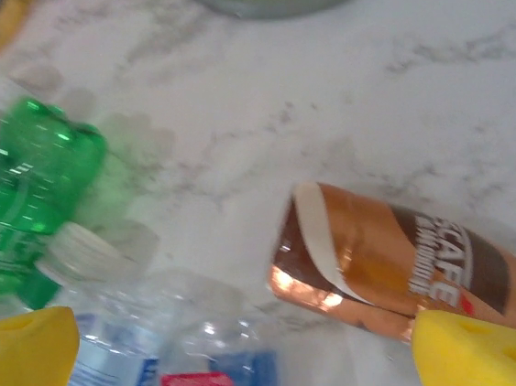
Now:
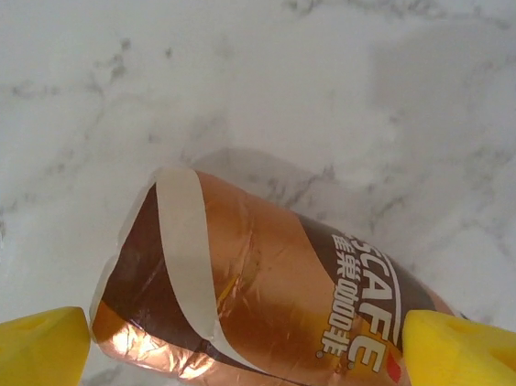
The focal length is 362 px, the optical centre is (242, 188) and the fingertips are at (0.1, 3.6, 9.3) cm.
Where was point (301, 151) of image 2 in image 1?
[405, 156]
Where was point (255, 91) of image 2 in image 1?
[369, 122]
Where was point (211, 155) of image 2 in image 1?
[342, 161]
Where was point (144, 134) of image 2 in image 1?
[301, 152]
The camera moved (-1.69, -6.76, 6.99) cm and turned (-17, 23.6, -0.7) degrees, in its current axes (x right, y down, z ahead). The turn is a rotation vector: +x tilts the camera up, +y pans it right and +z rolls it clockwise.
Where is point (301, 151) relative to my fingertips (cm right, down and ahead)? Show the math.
In image 1: (405, 156)
Lens distortion: small
With the camera's turn undone = (405, 156) rotated by (17, -23.6, 0.7) degrees = (251, 50)
Shift in y = 50 - 151 = -101 px
Pixels from centre = 50 - 188 = -138 px
Depth = (focal length · move down - pixels from centre · move ahead) / shift = (362 · (-6.76) - (-138) · 6.99) / (-101) = (-2447.12 - (-964.62)) / (-101) = -1482.5 / (-101) = 14.7 cm
Right of the camera = (x - centre x) · depth / focal length = (301 - 242) · 14.7 / 362 = 2.4 cm
Down from the camera = (y - centre y) · depth / focal length = (151 - 188) · 14.7 / 362 = -1.5 cm
Offset = (right, down, depth) - fingertips = (2.4, -1.5, 14.7) - (0.1, 3.6, 9.3) = (2.3, -5.1, 5.4) cm
Is that point where the fingertips would close? no
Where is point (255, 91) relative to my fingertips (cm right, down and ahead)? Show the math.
In image 1: (369, 122)
Lens distortion: small
With the camera's turn undone = (369, 122) rotated by (17, -23.6, 0.7) degrees = (220, 8)
Shift in y = 8 - 91 = -83 px
Pixels from centre = 8 - 188 = -180 px
Depth = (focal length · move down - pixels from centre · move ahead) / shift = (362 · (-6.76) - (-180) · 6.99) / (-83) = (-2447.12 - (-1258.2)) / (-83) = -1188.92 / (-83) = 14.3 cm
Right of the camera = (x - centre x) · depth / focal length = (255 - 242) · 14.3 / 362 = 0.5 cm
Down from the camera = (y - centre y) · depth / focal length = (91 - 188) · 14.3 / 362 = -3.8 cm
Offset = (right, down, depth) - fingertips = (0.5, -3.8, 14.3) - (0.1, 3.6, 9.3) = (0.4, -7.4, 5.0) cm
Is that point where the fingertips would close? no
